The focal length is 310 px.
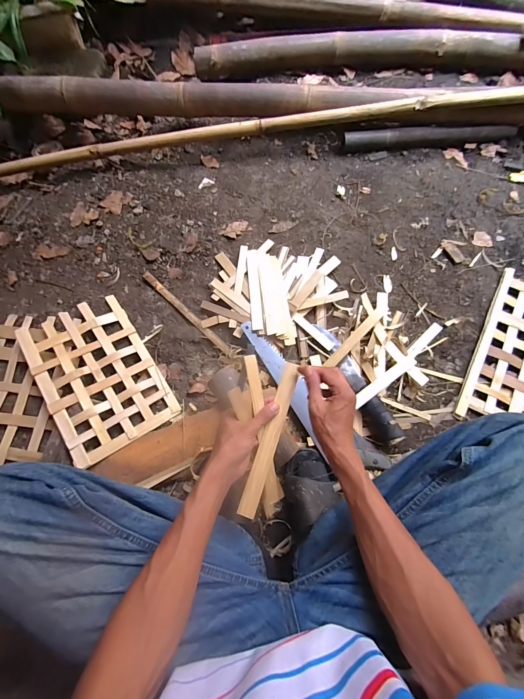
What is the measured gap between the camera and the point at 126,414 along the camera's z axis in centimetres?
67.8

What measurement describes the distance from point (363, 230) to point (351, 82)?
0.543 meters

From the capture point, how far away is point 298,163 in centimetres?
88.6

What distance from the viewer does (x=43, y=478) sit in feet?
1.207

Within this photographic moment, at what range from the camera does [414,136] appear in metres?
0.871

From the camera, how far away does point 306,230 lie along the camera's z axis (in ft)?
2.744

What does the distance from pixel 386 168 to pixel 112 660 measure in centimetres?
110.5

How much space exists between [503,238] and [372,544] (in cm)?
85.0

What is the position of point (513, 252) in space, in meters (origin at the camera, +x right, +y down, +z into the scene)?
(0.653, -0.251, 0.804)

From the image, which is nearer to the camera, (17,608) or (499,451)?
(17,608)

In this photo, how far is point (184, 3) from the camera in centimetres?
94.6

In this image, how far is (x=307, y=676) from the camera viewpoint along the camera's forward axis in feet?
0.914

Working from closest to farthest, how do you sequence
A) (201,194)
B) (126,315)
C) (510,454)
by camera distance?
1. (510,454)
2. (126,315)
3. (201,194)

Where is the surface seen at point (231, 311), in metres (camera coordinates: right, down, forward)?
(-0.076, -0.093, 0.756)

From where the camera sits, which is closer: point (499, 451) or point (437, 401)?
point (499, 451)

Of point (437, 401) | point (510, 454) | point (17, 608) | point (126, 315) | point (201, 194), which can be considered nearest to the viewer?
point (17, 608)

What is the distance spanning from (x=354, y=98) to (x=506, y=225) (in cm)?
53.0

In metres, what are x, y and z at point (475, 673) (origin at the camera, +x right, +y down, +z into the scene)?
(0.190, 0.288, 0.275)

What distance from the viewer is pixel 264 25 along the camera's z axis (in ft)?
3.270

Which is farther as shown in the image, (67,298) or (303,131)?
(303,131)

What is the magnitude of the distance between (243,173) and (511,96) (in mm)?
728

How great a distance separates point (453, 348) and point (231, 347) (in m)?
0.530

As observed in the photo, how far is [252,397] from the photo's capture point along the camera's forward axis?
498 millimetres
